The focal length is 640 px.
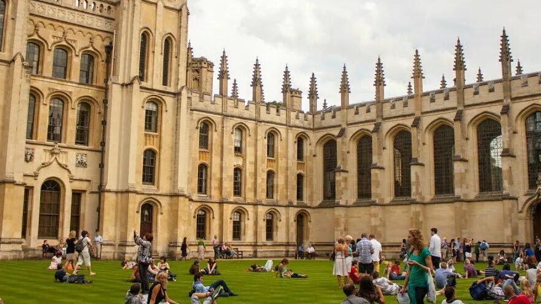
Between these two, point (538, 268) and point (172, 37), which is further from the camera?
point (172, 37)

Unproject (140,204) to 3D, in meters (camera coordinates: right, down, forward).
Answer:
(-8.00, 3.23, 39.38)

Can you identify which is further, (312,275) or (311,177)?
(311,177)

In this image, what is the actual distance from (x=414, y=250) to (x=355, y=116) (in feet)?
130

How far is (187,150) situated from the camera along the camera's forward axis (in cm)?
4246

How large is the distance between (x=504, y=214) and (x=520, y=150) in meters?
4.24

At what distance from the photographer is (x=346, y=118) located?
50.8 meters

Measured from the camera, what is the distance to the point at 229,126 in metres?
47.7

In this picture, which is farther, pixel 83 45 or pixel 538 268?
pixel 83 45

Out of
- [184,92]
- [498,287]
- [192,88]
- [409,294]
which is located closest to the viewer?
[409,294]

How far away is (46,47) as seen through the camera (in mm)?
38123

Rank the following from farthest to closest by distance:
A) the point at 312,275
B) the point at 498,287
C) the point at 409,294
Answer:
the point at 312,275
the point at 498,287
the point at 409,294

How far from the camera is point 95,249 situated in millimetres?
36859

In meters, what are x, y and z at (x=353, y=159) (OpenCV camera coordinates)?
(6.51, 0.58, 50.25)

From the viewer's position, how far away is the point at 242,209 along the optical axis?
4799 cm

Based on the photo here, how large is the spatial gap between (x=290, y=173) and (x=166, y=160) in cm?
1334

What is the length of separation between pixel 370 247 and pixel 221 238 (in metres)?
27.2

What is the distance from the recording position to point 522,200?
3965cm

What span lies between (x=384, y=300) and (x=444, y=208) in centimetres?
2857

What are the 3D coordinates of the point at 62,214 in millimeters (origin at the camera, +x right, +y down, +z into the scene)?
(-12282, 3677, 37629)

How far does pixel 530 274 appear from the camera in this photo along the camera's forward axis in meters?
18.7

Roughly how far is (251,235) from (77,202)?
14.5 meters

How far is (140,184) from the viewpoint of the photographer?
39.6 m
